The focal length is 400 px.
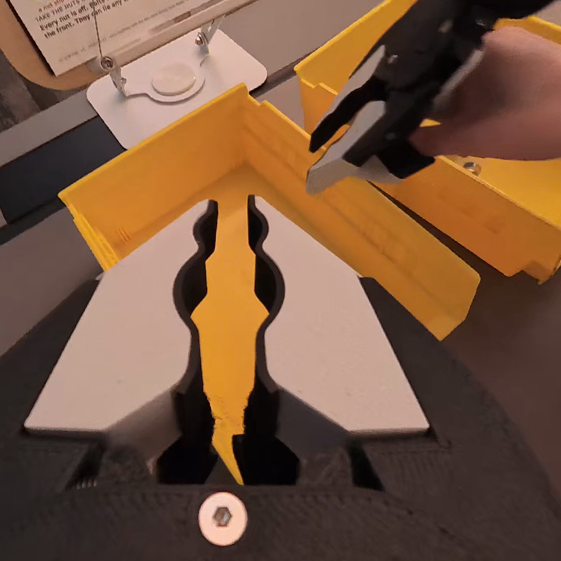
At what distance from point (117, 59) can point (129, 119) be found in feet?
0.507

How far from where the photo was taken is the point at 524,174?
0.458 metres

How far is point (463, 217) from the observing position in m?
0.387

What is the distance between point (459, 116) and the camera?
24.4 cm

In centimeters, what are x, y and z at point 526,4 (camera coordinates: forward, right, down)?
(19.1, 11.4, -13.2)

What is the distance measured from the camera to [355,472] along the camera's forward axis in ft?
0.220

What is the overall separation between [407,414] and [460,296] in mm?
285

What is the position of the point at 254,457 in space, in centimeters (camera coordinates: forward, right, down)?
(34.2, -2.4, 13.8)

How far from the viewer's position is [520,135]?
0.236 metres

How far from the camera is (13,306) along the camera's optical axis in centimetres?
40.4

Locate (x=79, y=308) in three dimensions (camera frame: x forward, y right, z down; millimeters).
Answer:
(84, -44, 6)

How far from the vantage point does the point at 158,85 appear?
0.513 metres

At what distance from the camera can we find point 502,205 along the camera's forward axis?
0.344 metres

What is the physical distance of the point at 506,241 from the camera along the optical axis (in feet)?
1.221
